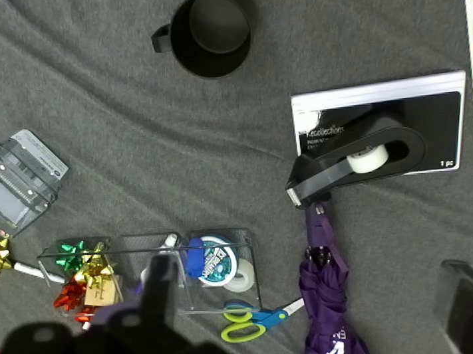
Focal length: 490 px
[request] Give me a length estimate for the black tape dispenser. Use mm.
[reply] close to 152 mm
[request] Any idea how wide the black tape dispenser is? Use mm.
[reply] About 65 mm.
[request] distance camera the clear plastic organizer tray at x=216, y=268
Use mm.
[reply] The camera is 738 mm from the clear plastic organizer tray at x=216, y=268.
